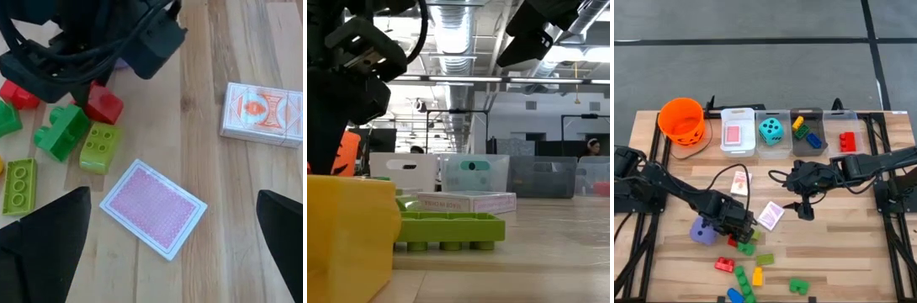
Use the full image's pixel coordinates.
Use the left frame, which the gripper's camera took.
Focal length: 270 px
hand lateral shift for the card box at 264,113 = Right 122 mm
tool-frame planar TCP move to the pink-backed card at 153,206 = Left 6 mm and down 94 mm
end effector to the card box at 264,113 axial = 214 mm
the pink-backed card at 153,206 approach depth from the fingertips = 147 mm
